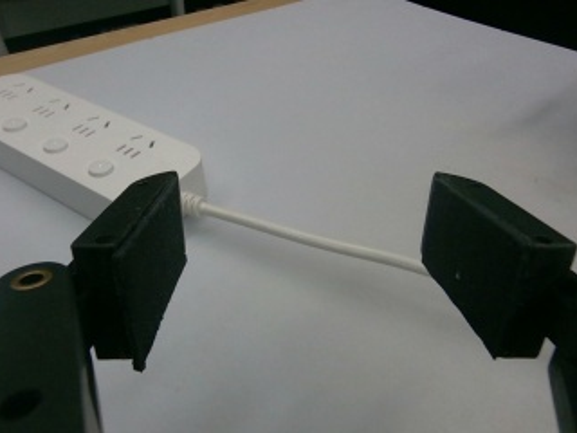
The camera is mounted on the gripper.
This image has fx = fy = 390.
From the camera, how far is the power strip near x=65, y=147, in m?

0.251

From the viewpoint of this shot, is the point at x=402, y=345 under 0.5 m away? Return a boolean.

true

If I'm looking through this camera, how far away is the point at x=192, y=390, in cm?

17.9

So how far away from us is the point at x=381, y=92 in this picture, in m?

0.399

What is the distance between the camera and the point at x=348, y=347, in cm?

20.0

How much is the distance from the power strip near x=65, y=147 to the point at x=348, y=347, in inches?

8.5

